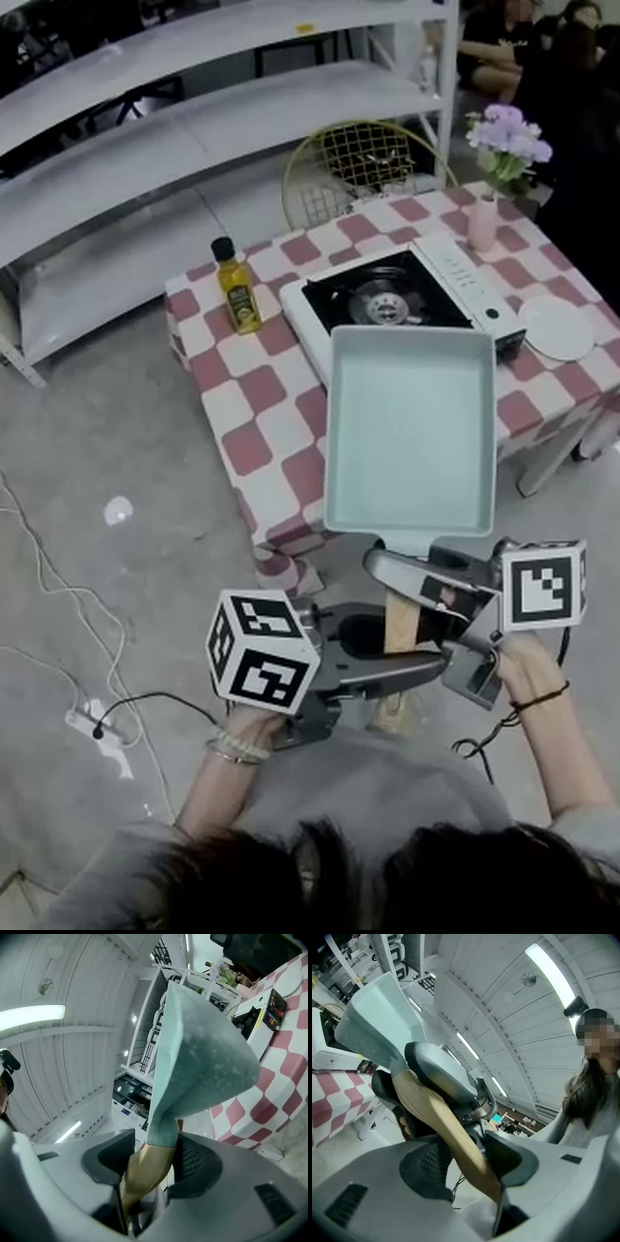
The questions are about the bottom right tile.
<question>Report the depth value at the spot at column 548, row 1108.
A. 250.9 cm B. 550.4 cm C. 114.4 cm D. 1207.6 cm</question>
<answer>A</answer>
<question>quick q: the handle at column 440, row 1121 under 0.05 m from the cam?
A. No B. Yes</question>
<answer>A</answer>
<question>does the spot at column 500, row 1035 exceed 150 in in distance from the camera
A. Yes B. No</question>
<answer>B</answer>
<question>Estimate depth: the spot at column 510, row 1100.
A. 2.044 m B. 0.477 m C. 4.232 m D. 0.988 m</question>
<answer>C</answer>
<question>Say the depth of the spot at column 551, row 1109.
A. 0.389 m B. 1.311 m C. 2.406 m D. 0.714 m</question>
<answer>C</answer>
